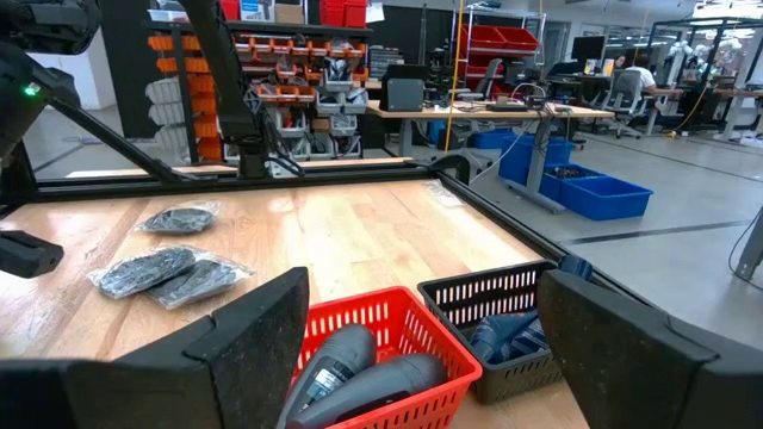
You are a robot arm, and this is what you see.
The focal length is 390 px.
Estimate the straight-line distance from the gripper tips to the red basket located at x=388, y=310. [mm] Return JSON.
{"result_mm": 224}
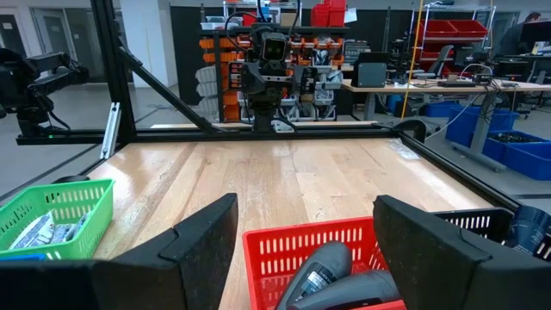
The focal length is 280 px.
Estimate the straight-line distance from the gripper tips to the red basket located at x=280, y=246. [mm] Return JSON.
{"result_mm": 202}
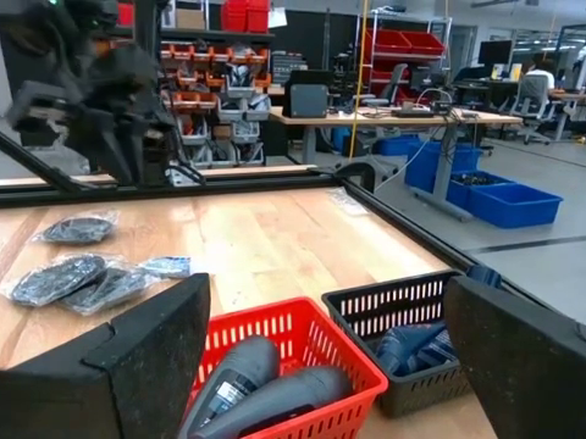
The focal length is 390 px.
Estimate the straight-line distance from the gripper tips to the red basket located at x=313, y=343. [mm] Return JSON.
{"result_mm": 223}
